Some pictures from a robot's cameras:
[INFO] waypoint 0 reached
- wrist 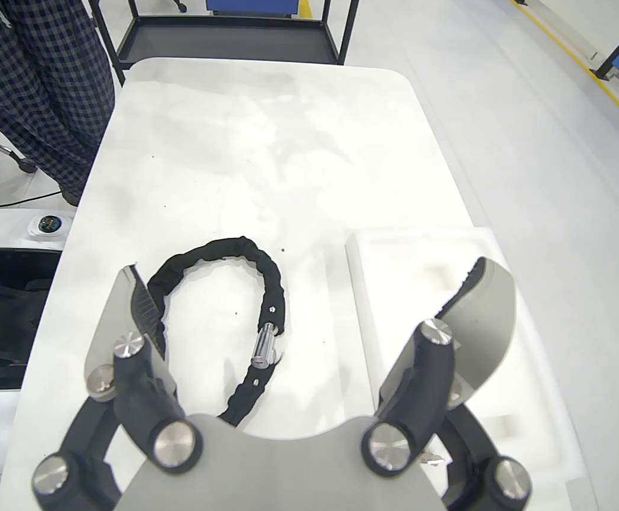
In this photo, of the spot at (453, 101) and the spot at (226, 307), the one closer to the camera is the spot at (226, 307).
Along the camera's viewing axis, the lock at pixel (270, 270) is 35.6 cm out.
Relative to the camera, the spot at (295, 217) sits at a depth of 42.0 cm.
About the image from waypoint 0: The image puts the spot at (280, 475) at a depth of 5.2 cm.
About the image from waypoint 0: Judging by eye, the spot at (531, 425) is 30.4 cm from the camera.
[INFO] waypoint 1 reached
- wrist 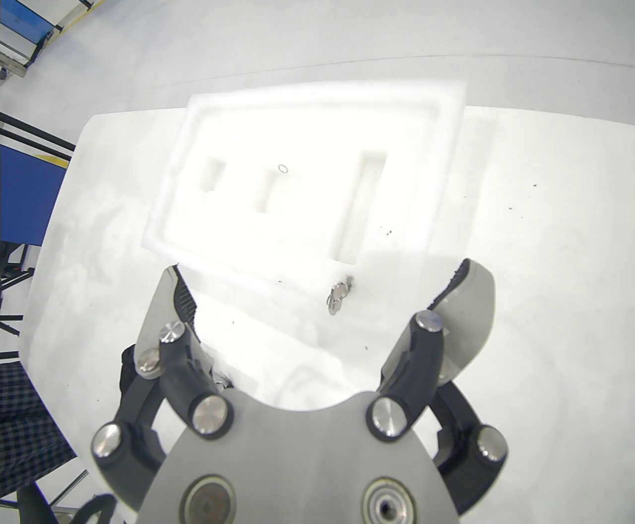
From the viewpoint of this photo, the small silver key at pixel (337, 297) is 17.0 cm away.
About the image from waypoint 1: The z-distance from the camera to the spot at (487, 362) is 16.7 cm.
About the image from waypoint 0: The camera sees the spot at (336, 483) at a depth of 5.3 cm.
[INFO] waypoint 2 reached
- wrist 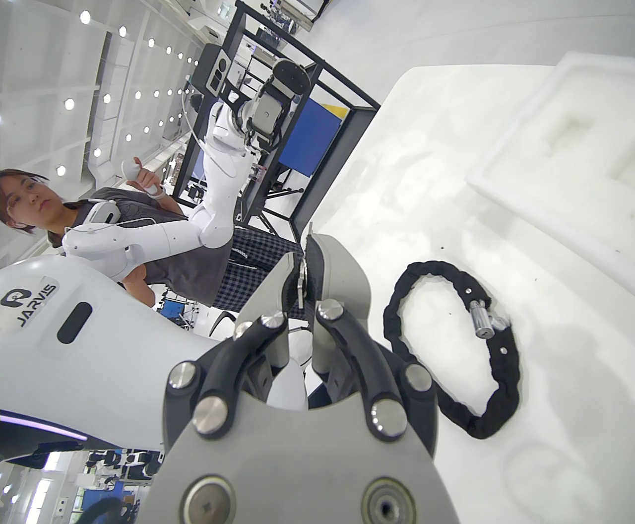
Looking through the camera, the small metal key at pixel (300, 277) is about 11.3 cm away.
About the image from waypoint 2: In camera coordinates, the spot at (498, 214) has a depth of 32.2 cm.
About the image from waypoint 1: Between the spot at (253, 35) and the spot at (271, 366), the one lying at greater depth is the spot at (253, 35).
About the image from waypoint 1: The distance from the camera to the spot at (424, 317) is 8.1 cm.
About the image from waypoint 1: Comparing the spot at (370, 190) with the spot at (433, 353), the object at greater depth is the spot at (370, 190).
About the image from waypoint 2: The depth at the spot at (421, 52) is 156.3 cm.
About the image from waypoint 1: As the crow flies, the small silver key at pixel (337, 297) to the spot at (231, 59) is 166.6 cm.
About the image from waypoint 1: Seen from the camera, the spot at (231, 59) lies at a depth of 131.4 cm.
